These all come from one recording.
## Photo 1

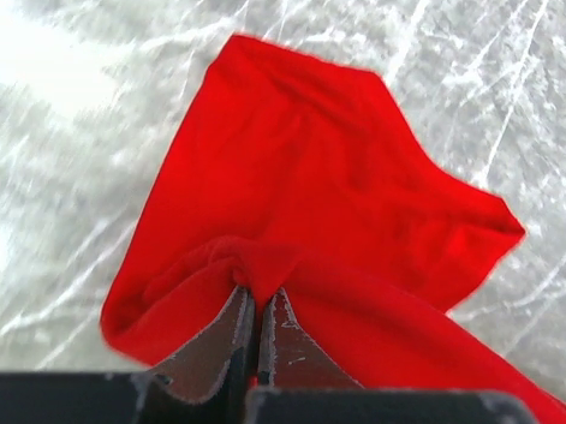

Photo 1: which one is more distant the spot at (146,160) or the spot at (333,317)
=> the spot at (146,160)
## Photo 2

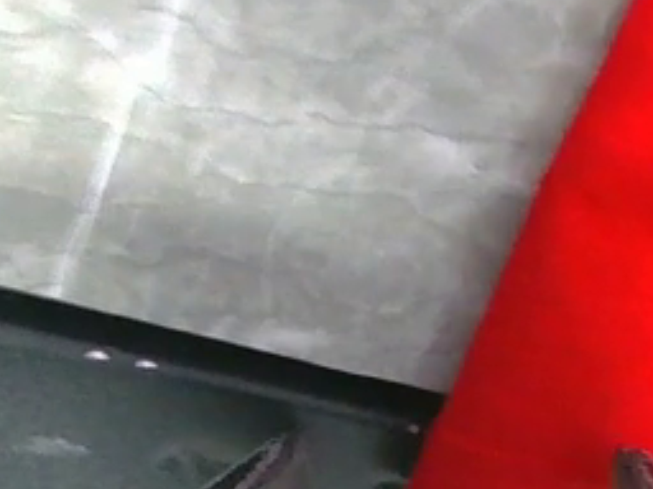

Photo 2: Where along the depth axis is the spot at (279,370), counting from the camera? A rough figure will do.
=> 148 mm
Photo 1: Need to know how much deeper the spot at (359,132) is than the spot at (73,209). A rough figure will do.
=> 51 mm
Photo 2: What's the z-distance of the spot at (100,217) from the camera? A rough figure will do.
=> 133 mm
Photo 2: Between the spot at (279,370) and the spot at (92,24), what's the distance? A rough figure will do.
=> 54 mm
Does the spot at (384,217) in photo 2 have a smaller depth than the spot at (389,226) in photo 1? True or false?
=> true
